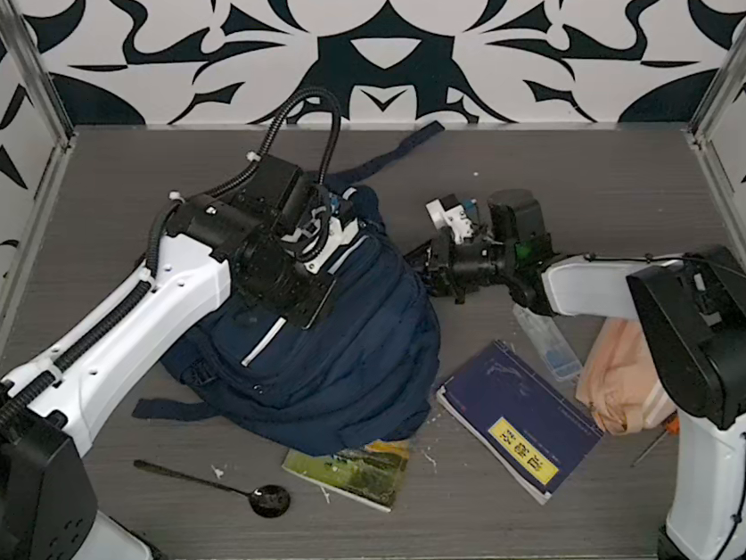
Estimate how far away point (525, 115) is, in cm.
127.9
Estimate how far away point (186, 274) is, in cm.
53.5
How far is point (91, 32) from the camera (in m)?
1.140
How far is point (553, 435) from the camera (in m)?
0.876
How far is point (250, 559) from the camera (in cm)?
79.1
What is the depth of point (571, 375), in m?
0.925
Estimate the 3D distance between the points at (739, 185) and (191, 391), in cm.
98.7
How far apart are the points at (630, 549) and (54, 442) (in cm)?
69.3
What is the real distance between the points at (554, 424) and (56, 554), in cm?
63.0
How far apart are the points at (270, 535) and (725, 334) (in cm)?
55.7
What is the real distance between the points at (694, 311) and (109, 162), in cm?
98.7
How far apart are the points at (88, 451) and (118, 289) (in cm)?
11.6
